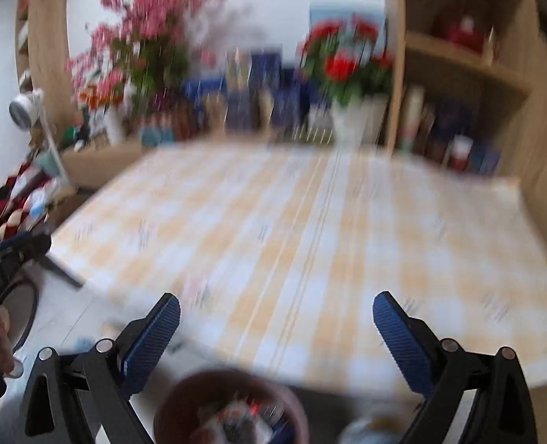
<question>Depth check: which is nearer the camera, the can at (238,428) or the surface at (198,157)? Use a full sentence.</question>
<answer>Looking at the can at (238,428) and the surface at (198,157), what sits nearer the lens is the can at (238,428).</answer>
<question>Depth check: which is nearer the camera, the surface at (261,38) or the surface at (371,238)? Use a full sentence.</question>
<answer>Looking at the surface at (261,38) and the surface at (371,238), what sits nearer the lens is the surface at (371,238).</answer>
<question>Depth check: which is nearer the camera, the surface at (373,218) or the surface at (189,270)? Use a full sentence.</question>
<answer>Looking at the surface at (373,218) and the surface at (189,270), what sits nearer the lens is the surface at (189,270).</answer>
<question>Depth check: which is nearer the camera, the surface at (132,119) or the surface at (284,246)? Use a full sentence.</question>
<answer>Looking at the surface at (132,119) and the surface at (284,246), what sits nearer the lens is the surface at (284,246).</answer>
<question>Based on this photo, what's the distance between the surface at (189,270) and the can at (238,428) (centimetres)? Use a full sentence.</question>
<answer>As the crow flies, the surface at (189,270) to the can at (238,428) is 30.5 centimetres.</answer>
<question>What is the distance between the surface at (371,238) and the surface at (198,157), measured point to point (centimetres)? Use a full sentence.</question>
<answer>As the crow flies, the surface at (371,238) to the surface at (198,157) is 53.6 centimetres.</answer>
